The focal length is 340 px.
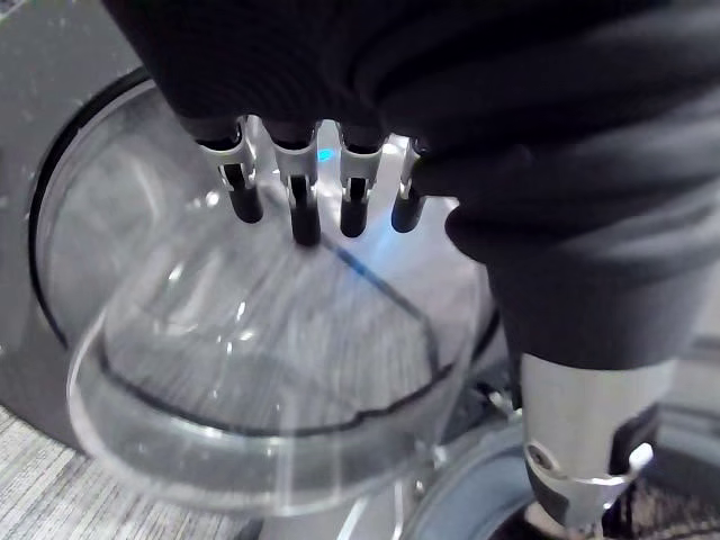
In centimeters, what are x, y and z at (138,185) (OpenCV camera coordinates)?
(-13.3, -5.5, 19.7)

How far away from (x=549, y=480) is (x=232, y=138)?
13.0 cm

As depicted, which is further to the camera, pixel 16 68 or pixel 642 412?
pixel 16 68

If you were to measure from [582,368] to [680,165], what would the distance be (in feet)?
0.115

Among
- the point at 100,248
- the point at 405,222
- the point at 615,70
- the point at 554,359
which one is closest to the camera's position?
the point at 615,70

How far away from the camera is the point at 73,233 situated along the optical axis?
200mm

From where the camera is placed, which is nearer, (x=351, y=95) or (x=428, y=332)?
(x=351, y=95)

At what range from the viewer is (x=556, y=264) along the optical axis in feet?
0.173

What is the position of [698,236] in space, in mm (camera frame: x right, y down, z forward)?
(45, -6, 47)

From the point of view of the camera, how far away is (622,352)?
56 millimetres

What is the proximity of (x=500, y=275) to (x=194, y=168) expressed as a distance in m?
0.193

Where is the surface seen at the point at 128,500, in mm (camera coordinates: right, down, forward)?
(-342, 312, 482)

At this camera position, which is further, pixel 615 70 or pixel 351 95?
pixel 351 95

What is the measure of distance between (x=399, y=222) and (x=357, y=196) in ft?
0.077

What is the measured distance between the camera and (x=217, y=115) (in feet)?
0.264

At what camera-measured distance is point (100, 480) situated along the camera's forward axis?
47.6 cm

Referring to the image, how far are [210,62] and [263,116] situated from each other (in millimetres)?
15

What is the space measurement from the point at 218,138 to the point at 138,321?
163 millimetres

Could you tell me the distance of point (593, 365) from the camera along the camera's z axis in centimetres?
5.9

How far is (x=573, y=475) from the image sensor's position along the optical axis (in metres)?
0.076

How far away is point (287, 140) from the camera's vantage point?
0.116 meters

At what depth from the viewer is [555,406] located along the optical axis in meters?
0.069

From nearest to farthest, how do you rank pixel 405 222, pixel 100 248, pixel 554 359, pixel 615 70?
1. pixel 615 70
2. pixel 554 359
3. pixel 405 222
4. pixel 100 248
